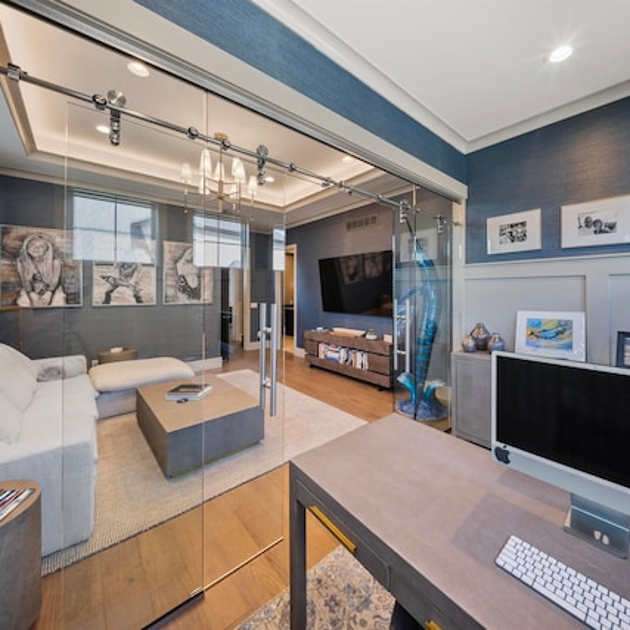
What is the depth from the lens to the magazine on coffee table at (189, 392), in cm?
234.4
